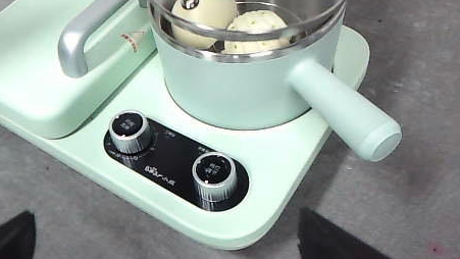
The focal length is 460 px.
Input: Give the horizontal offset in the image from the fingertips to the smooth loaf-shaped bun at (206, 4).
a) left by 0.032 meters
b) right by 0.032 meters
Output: b) right by 0.032 meters
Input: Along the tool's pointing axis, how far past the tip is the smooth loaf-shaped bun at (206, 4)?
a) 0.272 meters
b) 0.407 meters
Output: a) 0.272 meters
